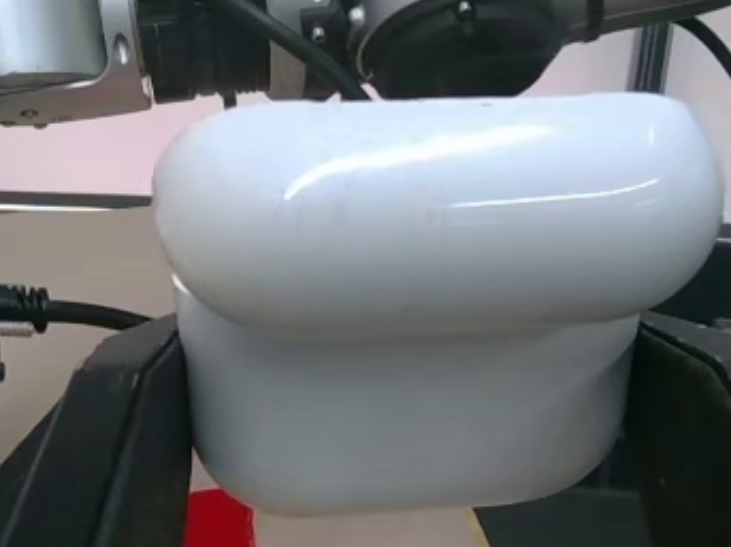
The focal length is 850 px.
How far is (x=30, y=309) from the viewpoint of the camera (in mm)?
232

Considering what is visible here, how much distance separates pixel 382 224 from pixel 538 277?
0.015 metres

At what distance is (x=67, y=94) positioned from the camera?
0.857 feet

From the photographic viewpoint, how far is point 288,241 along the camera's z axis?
0.071 meters

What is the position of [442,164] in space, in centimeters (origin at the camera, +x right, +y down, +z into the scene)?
(0.7, -0.9, 7.4)

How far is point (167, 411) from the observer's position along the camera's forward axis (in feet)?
0.271

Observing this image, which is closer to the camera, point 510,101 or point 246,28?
point 510,101

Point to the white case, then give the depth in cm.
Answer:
[435, 279], 7.3 cm

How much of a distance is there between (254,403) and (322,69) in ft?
0.633

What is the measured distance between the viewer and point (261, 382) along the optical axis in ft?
0.283

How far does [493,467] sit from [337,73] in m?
0.192

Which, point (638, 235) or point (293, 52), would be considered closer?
point (638, 235)

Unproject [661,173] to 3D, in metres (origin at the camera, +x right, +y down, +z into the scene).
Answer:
(0.026, -0.009, 0.075)

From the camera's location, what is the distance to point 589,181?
0.243ft

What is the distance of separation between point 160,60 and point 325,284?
21.4cm

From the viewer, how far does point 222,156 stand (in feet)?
0.239

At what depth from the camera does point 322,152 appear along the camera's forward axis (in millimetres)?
73
